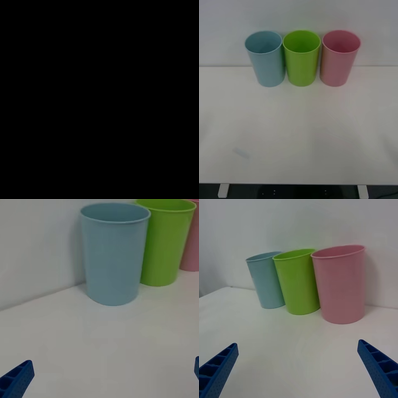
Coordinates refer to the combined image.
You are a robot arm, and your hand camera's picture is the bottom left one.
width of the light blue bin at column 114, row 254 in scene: 0.149 metres
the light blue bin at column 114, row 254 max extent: 0.264 metres
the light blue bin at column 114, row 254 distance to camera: 0.478 metres
